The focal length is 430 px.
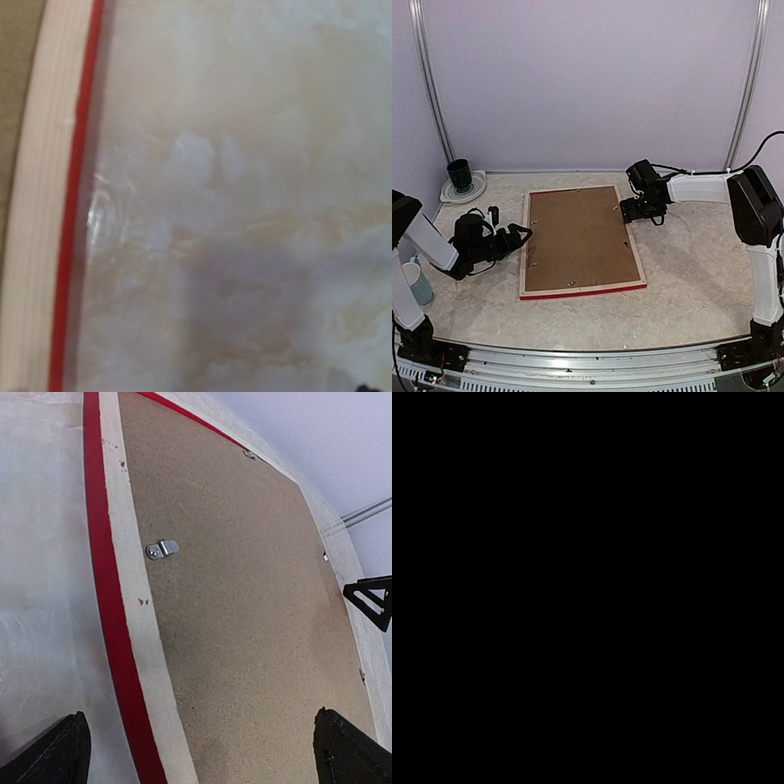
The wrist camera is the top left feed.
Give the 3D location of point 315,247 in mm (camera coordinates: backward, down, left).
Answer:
(-129, 16, -37)

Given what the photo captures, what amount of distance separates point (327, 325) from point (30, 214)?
0.093m

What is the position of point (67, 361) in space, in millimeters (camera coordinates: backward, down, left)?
(-116, 48, 37)

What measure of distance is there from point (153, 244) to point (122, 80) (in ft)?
0.170

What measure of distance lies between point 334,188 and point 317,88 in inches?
1.33

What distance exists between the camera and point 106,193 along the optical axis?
12.5cm

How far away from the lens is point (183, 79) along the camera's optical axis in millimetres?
133

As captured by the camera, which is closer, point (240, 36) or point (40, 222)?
point (40, 222)

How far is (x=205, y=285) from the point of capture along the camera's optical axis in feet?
0.407

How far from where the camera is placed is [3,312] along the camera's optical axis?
10.5 centimetres

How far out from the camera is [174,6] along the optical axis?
0.451 feet

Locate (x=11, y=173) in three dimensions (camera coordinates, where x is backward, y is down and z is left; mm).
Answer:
(-112, -6, 51)

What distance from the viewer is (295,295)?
0.126m

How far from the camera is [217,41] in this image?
0.137 meters

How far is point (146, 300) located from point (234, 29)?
91 mm

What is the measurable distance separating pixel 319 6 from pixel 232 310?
10.8 cm

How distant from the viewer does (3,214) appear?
11.0cm

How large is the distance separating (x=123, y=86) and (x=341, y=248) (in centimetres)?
8.4

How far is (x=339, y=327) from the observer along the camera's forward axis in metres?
0.126
